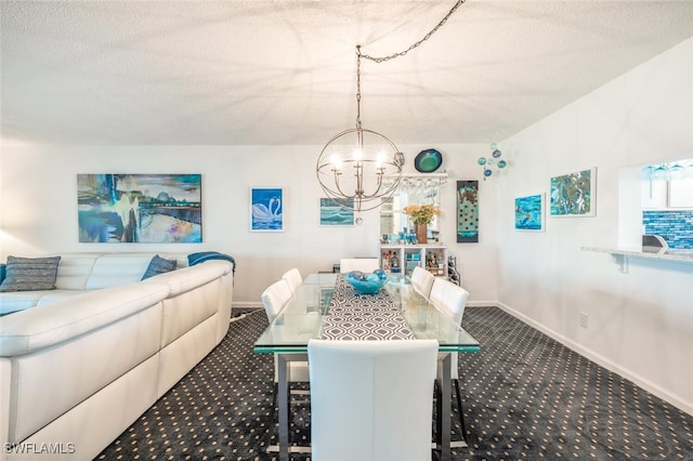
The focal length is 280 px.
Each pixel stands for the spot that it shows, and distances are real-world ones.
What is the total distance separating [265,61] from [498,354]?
10.7 feet

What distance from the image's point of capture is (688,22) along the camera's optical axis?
5.65ft

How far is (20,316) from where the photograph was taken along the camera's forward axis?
1241 mm

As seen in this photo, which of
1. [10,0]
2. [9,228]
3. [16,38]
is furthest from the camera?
[9,228]

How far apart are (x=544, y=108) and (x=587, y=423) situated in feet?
9.34

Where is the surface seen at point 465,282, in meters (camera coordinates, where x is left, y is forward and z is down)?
(-1.81, 4.30, 0.80)

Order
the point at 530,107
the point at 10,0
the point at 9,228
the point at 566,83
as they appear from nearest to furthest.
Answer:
the point at 10,0 → the point at 566,83 → the point at 530,107 → the point at 9,228

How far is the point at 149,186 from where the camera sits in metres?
4.26

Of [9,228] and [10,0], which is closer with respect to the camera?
[10,0]

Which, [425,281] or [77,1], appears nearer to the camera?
[77,1]

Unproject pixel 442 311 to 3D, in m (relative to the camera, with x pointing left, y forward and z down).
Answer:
(-0.63, 1.86, 0.53)

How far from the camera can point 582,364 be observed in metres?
2.50

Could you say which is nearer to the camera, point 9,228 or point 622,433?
point 622,433

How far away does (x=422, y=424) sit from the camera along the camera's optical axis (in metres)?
1.09

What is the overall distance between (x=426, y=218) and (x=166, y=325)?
3033 millimetres

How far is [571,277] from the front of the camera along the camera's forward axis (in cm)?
288

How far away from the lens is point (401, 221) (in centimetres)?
433

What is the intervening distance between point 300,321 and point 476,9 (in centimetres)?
205

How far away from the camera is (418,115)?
314 cm

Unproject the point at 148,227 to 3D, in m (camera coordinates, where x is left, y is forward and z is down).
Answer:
(3.00, 4.28, -0.04)

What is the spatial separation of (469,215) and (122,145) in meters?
5.35

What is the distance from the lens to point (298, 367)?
1.70 meters

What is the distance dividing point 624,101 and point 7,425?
420cm
